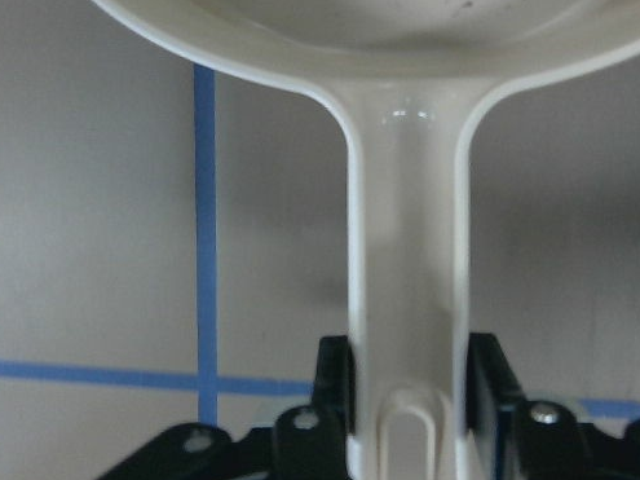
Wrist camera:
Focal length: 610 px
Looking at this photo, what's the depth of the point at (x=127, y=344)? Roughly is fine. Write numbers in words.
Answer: three hundred fourteen millimetres
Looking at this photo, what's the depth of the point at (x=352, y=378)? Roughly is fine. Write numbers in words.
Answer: one hundred fifty-one millimetres
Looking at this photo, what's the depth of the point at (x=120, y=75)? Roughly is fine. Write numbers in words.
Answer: two hundred eighty-nine millimetres
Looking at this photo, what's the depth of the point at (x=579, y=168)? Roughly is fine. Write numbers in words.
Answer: two hundred sixty-seven millimetres
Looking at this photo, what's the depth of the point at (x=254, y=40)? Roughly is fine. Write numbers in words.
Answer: one hundred eighty-five millimetres
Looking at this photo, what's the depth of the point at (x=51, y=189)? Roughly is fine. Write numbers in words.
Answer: three hundred four millimetres
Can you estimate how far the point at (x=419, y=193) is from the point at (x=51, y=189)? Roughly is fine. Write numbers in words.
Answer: two hundred eighteen millimetres
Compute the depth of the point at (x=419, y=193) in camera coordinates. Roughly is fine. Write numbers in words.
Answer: one hundred fifty-two millimetres
